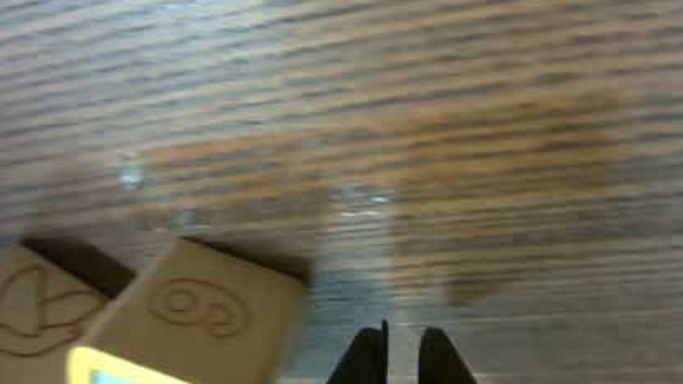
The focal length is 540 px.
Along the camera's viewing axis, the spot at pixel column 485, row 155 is 8.8cm out.
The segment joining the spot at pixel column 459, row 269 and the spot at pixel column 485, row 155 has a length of 2.4cm.
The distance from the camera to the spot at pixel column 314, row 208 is 10.1cm.
